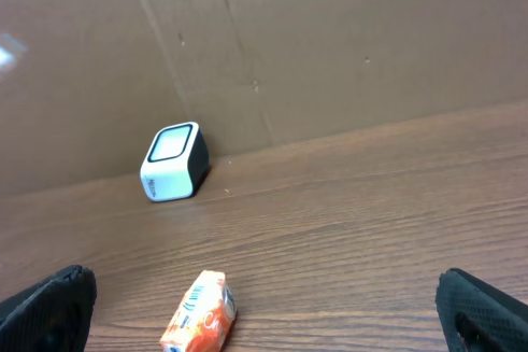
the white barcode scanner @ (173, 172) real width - 0.117 meters.
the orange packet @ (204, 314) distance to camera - 0.281 meters.
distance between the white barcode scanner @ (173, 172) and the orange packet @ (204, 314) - 0.310 meters.
